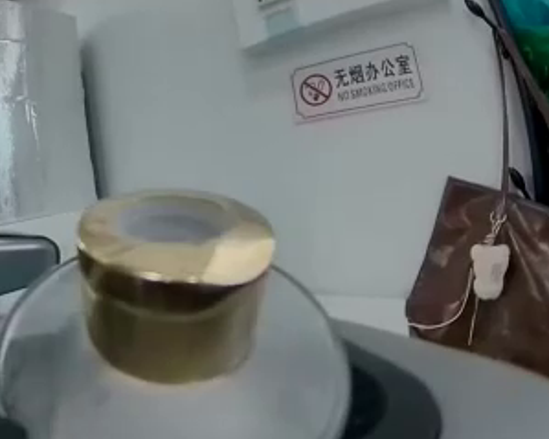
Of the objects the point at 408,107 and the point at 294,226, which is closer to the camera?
the point at 408,107

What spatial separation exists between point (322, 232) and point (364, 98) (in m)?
0.273

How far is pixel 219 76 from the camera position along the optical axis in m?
0.595

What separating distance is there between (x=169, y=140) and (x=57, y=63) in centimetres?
45.0

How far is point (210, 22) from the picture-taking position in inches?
22.30

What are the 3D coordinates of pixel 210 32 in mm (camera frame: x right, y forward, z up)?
(-128, 572, 452)

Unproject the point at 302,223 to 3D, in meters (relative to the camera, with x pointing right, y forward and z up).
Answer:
(0.058, 0.609, -0.008)

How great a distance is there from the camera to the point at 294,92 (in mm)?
556

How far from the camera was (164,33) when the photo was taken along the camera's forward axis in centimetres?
61.0

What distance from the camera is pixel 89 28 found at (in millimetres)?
689

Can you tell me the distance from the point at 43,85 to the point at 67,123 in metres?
0.138

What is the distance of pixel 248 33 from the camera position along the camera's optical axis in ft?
1.681

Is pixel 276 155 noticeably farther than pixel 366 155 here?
Yes

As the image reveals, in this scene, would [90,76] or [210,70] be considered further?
[90,76]

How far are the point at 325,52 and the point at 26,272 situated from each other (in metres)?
0.597

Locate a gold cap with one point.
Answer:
[175, 280]

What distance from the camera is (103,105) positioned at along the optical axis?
733mm

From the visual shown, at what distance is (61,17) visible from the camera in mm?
557
